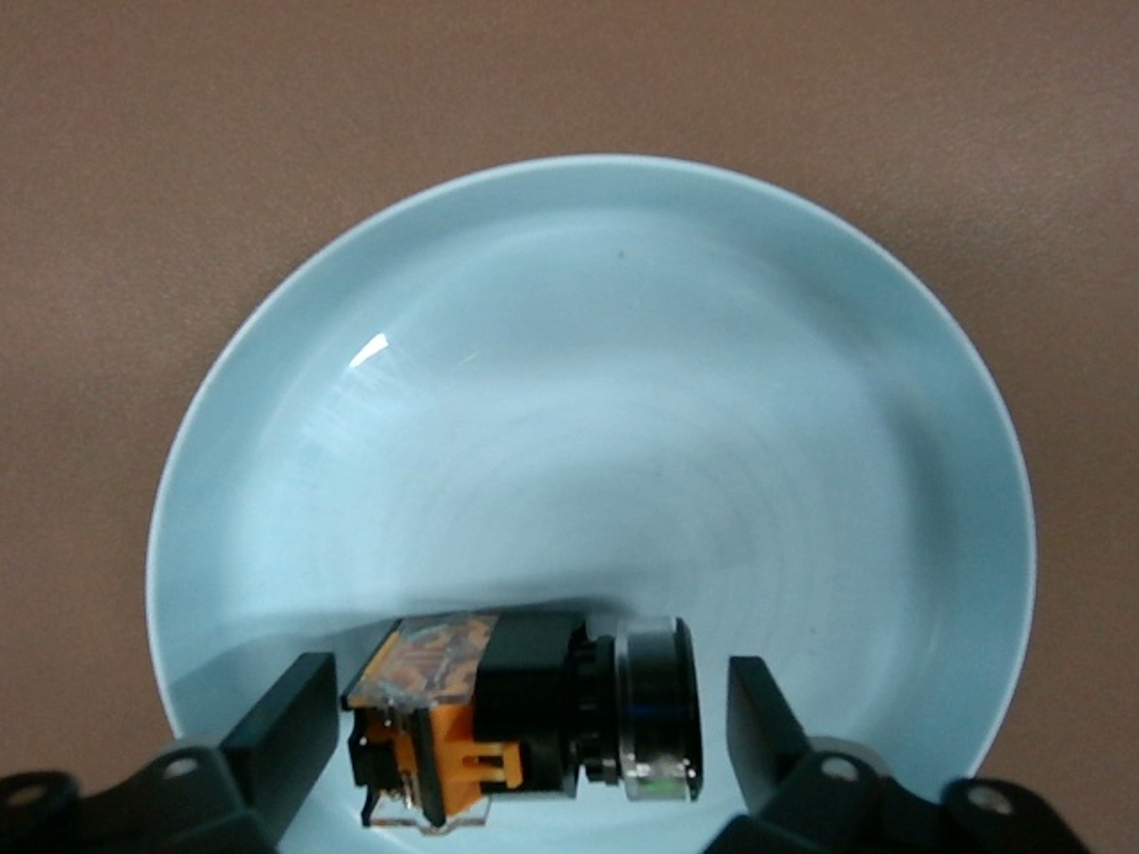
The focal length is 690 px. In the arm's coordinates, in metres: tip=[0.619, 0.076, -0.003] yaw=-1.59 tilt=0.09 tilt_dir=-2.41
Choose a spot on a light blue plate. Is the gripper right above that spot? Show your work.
Light blue plate: at (602, 383)
Spot straight below the gripper: (531, 695)
Offset right in the picture ≈ 0.018 m
Offset up in the picture ≈ 0.074 m
Picture right, in the arm's axes = (cos(yaw), sin(yaw)) = (cos(-1.59), sin(-1.59)) = (-0.019, -1.000)
Picture up, in the arm's axes = (-sin(yaw), cos(yaw)) = (1.000, -0.019)
Move = offset right × picture right + offset up × picture up = 0.018 × (-0.019, -1.000) + 0.074 × (1.000, -0.019) = (0.074, -0.019) m
Goal = tip + move = (0.619, 0.076) + (0.074, -0.019) = (0.693, 0.057) m
Length of the move = √(0.074² + (-0.019)²) = 0.076 m
Lined up (within 0.02 m)? 0.076 ≥ 0.02, so no
